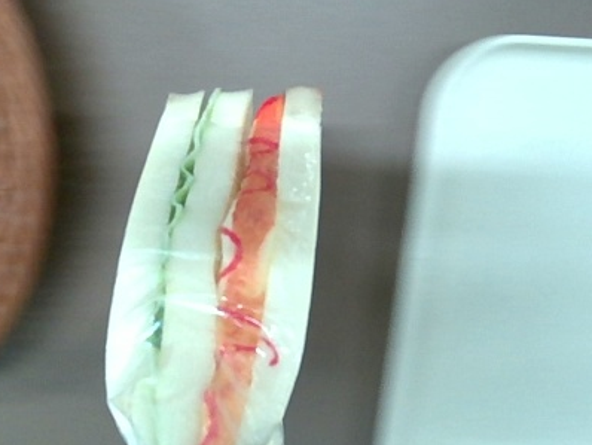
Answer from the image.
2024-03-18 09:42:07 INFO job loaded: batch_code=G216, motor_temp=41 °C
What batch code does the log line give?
The batch code in the log line is G216.

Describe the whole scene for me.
A wrapped sandwich with layers of white bread, a green filling and an orange-red filling is in the middle, over a grey surface. A brown item with a curved edge is partly visible on the left, and a pale tray-like item with a rounded corner is on the right.

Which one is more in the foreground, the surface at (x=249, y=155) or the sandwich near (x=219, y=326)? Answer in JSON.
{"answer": "sandwich near (x=219, y=326)"}

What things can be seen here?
There is a wrapped sandwich, part of a brown item with a curved edge, a pale tray-like item and a grey surface.

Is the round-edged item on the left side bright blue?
No, the item on the left with the curved edge is brown.

